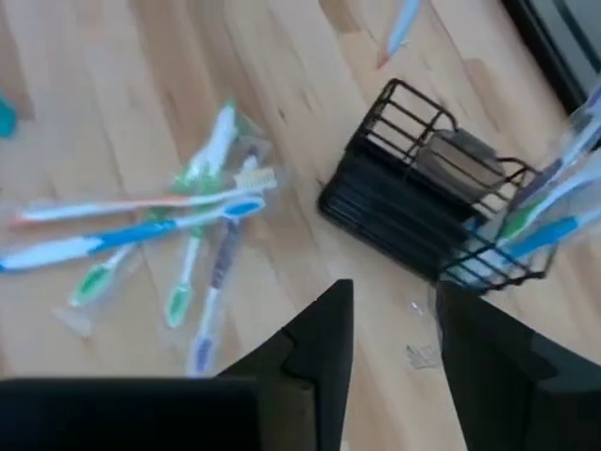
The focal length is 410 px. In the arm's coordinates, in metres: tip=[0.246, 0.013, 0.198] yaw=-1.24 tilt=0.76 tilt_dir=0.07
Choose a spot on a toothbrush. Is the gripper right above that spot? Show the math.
Toothbrush: pixel (58, 251)
Spot straight below the gripper: (303, 351)
Offset right in the picture ≈ -0.171 m
Offset up in the picture ≈ 0.061 m
Picture right, in the arm's axes = (cos(yaw), sin(yaw)) = (cos(-1.24), sin(-1.24)) = (0.325, -0.946)
Picture up, in the arm's axes = (-sin(yaw), cos(yaw)) = (0.946, 0.325)
Move = offset right · picture right + offset up · picture up = -0.171 · (0.325, -0.946) + 0.061 · (0.946, 0.325) = (0.002, 0.182) m
New position = tip + move = (0.246, 0.013) + (0.002, 0.182) = (0.248, 0.195) m
Distance to move = √(0.002² + 0.182²) = 0.182 m
Lined up (within 0.02 m)? 0.182 ≥ 0.02, so no
